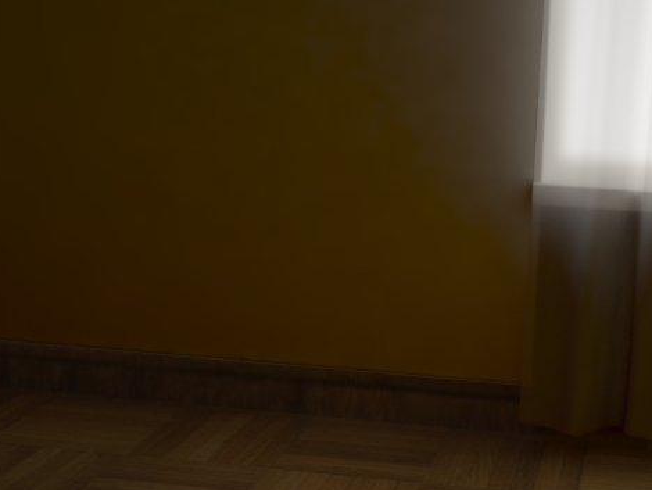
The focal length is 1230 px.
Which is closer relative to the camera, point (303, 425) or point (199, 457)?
point (199, 457)

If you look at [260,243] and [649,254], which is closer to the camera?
[649,254]

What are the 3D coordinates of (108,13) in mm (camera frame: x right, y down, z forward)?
(-410, -443, 2382)

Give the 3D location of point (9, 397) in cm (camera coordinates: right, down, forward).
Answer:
(-61, 29, 250)

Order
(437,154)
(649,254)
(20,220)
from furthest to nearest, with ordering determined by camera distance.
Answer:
(20,220) → (437,154) → (649,254)

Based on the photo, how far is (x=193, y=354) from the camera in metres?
2.46

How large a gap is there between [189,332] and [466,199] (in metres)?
0.61

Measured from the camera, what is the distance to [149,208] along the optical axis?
2.43 meters

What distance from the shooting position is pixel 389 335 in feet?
7.69

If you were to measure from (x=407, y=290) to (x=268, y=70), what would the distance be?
1.61 feet

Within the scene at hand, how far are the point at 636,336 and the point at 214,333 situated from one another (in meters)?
0.82

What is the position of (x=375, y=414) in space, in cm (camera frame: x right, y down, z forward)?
(10, 32, 237)

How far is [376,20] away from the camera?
225 cm

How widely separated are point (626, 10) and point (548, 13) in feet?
0.44

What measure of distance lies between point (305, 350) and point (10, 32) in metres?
0.84

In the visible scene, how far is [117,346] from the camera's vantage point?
98.2 inches

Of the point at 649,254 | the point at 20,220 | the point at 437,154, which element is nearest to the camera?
the point at 649,254

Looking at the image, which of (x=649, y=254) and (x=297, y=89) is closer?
(x=649, y=254)

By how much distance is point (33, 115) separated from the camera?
2457mm

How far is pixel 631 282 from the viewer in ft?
7.08

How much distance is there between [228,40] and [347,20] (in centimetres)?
23

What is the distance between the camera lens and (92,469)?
2123 mm

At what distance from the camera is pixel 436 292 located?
2.30m
